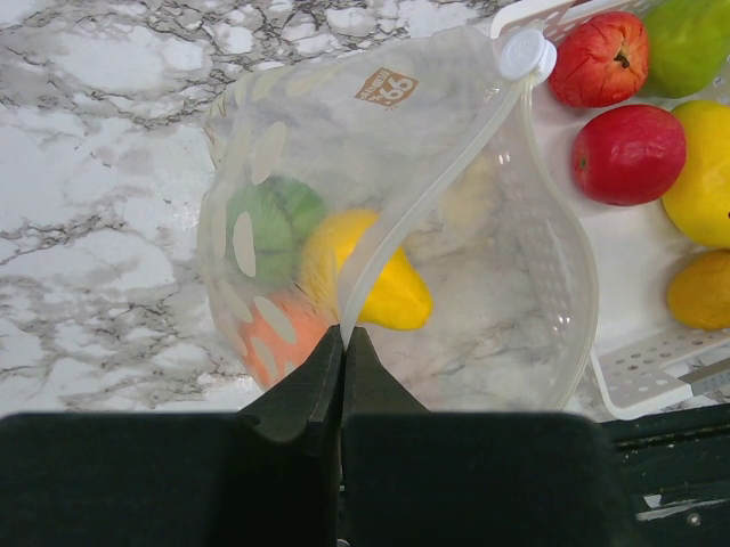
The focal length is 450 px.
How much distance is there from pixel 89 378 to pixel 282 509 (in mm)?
387

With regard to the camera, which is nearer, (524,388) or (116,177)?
(116,177)

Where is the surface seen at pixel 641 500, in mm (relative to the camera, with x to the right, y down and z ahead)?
(258, 210, 418)

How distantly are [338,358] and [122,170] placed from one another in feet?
1.066

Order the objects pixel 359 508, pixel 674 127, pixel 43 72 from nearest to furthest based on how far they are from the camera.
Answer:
pixel 359 508
pixel 674 127
pixel 43 72

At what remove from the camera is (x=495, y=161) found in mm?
375

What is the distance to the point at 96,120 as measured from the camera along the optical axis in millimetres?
349

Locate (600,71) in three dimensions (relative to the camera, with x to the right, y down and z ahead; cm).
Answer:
(16.4, -14.7, 31.3)

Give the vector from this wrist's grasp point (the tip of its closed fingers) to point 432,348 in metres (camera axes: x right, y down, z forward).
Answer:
(0.062, 0.041, 0.238)

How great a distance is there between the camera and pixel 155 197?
358 mm

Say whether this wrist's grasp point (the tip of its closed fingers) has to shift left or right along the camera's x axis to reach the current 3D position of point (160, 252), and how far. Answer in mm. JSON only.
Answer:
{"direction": "left", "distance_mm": 163}

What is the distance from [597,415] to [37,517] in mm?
455

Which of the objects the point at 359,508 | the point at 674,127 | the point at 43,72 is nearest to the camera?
the point at 359,508

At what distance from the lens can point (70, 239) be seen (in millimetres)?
356

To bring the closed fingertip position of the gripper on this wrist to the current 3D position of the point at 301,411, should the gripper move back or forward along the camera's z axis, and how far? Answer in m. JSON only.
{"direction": "back", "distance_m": 0.071}

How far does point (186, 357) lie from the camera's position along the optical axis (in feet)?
1.217

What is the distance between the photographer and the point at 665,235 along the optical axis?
0.390 metres

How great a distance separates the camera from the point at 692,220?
0.352 m

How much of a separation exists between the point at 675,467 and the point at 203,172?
1.652 ft

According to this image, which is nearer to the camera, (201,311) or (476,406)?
(201,311)

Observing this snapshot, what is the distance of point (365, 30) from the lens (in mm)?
359

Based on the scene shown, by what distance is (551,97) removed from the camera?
37.4 centimetres

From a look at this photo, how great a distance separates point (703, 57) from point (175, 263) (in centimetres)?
42.6

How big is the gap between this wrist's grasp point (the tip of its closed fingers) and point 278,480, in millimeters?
100

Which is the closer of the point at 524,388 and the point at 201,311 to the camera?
the point at 201,311

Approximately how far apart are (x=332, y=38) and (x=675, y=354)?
14.85 inches

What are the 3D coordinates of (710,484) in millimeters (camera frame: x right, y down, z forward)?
(325, 196, 421)
